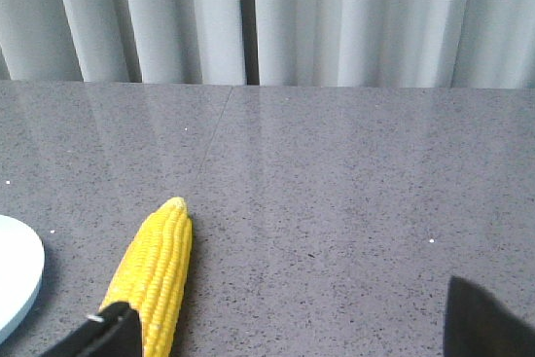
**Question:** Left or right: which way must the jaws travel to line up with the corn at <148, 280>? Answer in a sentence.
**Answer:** Aligning the TCP with the corn at <148, 280> requires a shift to the left.

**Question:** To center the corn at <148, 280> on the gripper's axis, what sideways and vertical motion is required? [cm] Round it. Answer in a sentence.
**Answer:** To center the corn at <148, 280> on the tool axis, the gripper moves 10 cm left and 9 cm down.

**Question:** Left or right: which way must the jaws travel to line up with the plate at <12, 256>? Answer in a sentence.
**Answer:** Aligning the TCP with the plate at <12, 256> requires a shift to the left.

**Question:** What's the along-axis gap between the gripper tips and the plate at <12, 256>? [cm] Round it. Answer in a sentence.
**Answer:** The fingertips would draw level with the plate at <12, 256> after a forward move of 25 cm.

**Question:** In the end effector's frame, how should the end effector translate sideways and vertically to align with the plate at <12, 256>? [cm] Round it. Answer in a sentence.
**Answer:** The alignment correction needed for the plate at <12, 256> in the gripper frame is 23 cm left and 11 cm down.

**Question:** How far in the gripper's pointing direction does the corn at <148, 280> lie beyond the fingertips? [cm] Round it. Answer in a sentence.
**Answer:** In the pointing direction, the distance still to close between the jaws and the corn at <148, 280> is 18 cm.

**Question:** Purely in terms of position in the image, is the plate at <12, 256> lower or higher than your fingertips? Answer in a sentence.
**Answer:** In the image, the plate at <12, 256> appears higher than the fingertips.

